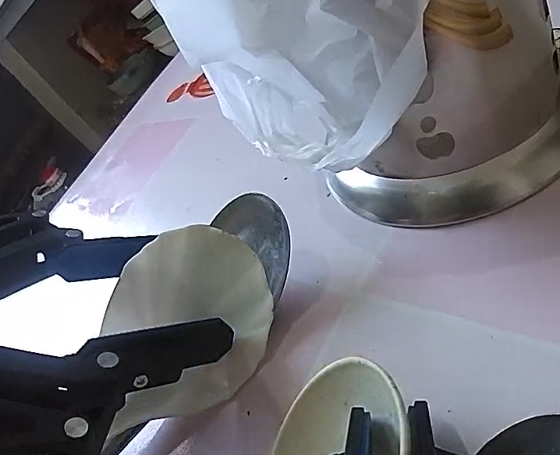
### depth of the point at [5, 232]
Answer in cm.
It's roughly 18.9 cm from the lens.

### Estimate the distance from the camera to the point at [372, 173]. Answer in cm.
Maybe 17.5 cm.

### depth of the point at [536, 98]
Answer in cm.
Roughly 14.4 cm from the viewpoint.

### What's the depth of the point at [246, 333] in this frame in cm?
It's 16.7 cm away.

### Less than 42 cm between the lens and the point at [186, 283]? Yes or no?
Yes

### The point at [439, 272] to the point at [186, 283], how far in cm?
Somewhere around 8.9 cm.

